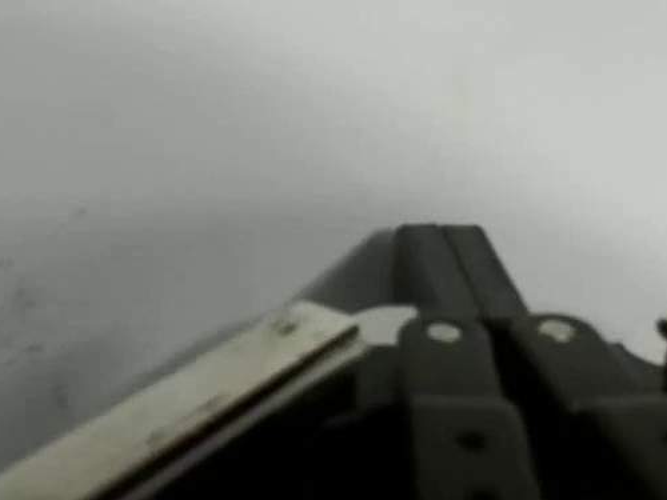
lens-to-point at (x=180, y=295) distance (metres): 0.168
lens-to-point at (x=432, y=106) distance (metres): 0.163
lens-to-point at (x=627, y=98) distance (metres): 0.167
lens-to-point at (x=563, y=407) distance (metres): 0.117
